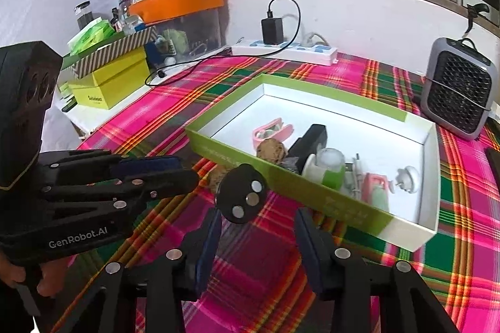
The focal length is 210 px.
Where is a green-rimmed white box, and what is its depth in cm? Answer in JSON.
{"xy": [390, 138], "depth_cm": 21.4}
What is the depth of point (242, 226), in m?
0.164
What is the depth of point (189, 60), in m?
0.519
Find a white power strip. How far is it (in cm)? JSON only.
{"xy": [319, 54], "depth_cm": 38.7}
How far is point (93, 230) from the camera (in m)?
0.072
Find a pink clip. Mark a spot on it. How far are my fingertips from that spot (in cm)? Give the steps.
Where the fingertips would meet: at (257, 218), depth ≈ 12.9 cm
Pink clip: at (281, 132), depth ≈ 21.9 cm
Forward = object depth - fingertip depth = 21.9 - 12.9 = 9.0 cm
Right of the fingertips ≈ 2.5 cm
Down from the fingertips ≈ -6.6 cm
Distance = √(forward² + right² + down²) = √(9.0² + 2.5² + (-6.6)²) = 11.4 cm
